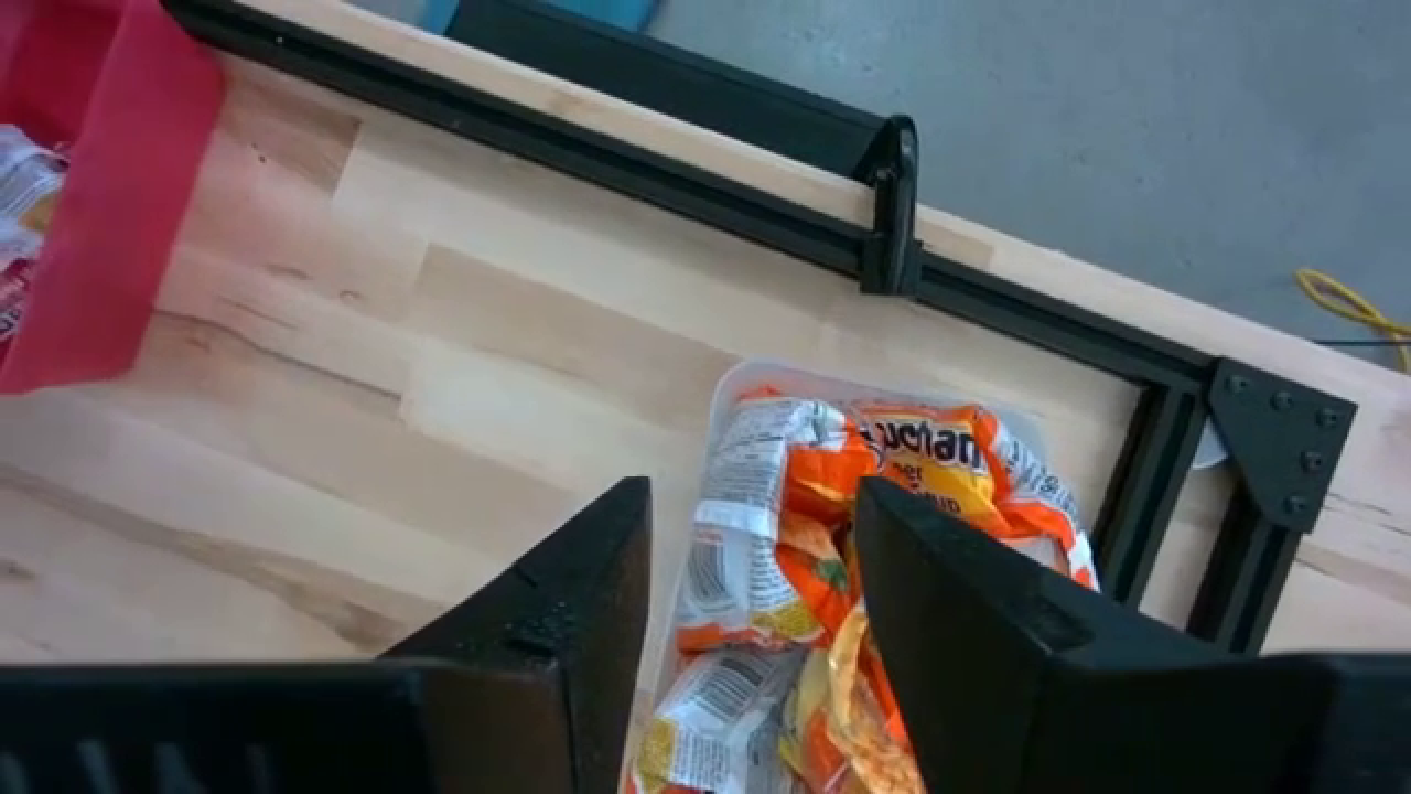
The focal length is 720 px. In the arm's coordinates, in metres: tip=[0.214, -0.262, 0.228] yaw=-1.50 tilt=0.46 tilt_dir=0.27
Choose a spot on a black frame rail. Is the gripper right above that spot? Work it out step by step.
Black frame rail: at (1282, 422)
Where the gripper would land: (771, 488)
Offset right in the image ~ 0.219 m
Offset up in the image ~ 0.026 m
Image right, in the arm's axes = (cos(yaw), sin(yaw)) = (cos(-1.50), sin(-1.50)) = (0.071, -0.997)
Image up, in the arm's axes = (-sin(yaw), cos(yaw)) = (0.997, 0.071)
Move = offset right * image right + offset up * image up = 0.219 * (0.071, -0.997) + 0.026 * (0.997, 0.071) = (0.041, -0.216) m
Goal = tip + move = (0.214, -0.262) + (0.041, -0.216) = (0.255, -0.478) m
Length of the move = sqrt(0.041**2 + (-0.216)**2) = 0.220 m
Lined up (within 0.02 m)? 0.220 >= 0.02, so no
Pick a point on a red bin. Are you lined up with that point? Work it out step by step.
Red bin: at (111, 84)
Where the gripper would land: (771, 488)
Offset right in the image ~ -0.267 m
Offset up in the image ~ 0.159 m
Image right, in the arm's axes = (cos(yaw), sin(yaw)) = (cos(-1.50), sin(-1.50)) = (0.071, -0.997)
Image up, in the arm's axes = (-sin(yaw), cos(yaw)) = (0.997, 0.071)
Move = offset right * image right + offset up * image up = -0.267 * (0.071, -0.997) + 0.159 * (0.997, 0.071) = (0.140, 0.277) m
Goal = tip + move = (0.214, -0.262) + (0.140, 0.277) = (0.354, 0.015) m
Length of the move = sqrt(0.140**2 + 0.277**2) = 0.310 m
Lined up (within 0.02 m)? 0.310 >= 0.02, so no
